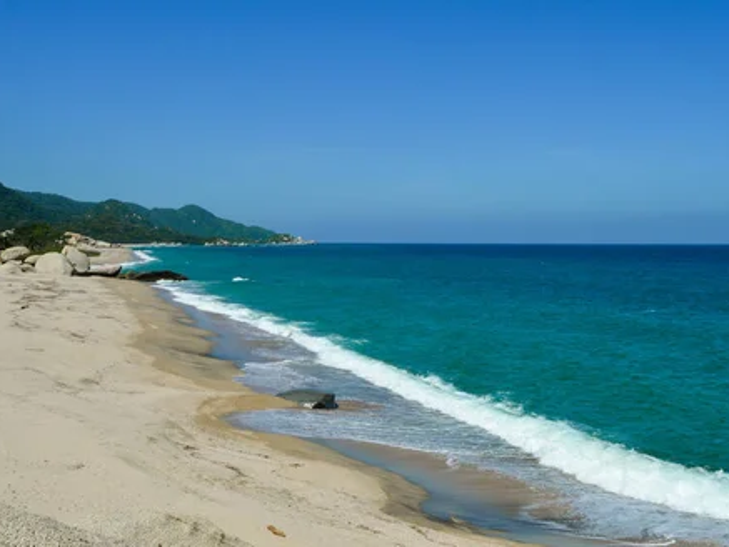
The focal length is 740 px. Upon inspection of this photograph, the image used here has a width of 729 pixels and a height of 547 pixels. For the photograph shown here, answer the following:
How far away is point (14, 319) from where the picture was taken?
107ft

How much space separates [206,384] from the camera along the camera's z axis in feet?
76.5

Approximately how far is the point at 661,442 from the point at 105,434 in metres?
12.5

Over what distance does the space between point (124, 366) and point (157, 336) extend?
360 inches

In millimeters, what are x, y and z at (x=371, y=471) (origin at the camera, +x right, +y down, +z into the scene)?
(143, 4024, 15178)

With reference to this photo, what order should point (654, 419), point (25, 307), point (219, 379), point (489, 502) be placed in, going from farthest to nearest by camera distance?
point (25, 307) → point (219, 379) → point (654, 419) → point (489, 502)

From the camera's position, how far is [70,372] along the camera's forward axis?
22.1 meters

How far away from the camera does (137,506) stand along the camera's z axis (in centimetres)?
1014

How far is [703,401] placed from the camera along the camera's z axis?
72.1ft

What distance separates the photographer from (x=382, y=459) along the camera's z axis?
53.5 ft

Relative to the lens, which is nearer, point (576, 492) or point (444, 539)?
point (444, 539)

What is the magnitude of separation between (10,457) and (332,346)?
2234 cm

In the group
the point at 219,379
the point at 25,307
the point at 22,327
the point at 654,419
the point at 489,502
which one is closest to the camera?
the point at 489,502

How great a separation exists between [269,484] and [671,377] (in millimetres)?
17451

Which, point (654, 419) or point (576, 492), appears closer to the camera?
point (576, 492)

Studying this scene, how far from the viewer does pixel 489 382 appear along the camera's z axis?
25137 millimetres

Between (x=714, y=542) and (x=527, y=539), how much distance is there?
3.04 metres

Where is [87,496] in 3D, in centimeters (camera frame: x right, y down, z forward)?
(-375, 302, 1037)

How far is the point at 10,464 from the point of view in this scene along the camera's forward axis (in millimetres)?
11349

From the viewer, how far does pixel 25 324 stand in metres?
31.5

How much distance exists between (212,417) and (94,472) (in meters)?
7.14

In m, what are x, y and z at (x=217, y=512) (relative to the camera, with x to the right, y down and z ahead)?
(-2.00, 3.29, 10.37)

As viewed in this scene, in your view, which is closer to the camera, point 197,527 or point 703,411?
point 197,527
